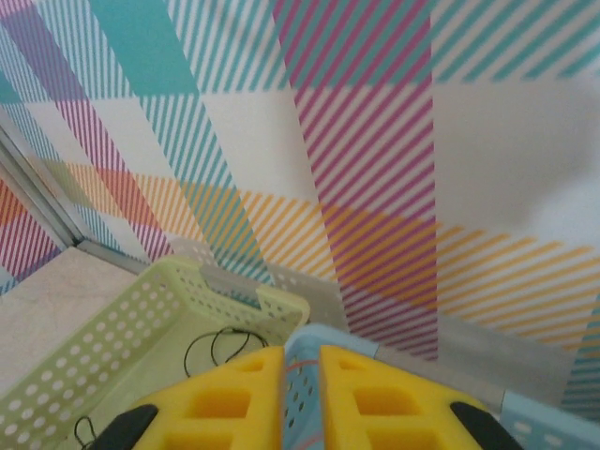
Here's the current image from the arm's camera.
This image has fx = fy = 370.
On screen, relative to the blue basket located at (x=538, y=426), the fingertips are higher.
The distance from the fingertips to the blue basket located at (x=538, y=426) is 7 in.
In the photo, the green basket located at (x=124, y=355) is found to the left of the gripper.
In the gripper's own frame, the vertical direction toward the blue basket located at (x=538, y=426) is down.
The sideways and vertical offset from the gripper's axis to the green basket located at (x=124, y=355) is 7 in to the left and 9 in down.
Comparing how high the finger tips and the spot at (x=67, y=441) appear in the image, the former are higher.
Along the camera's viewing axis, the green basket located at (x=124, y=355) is 16 in out.
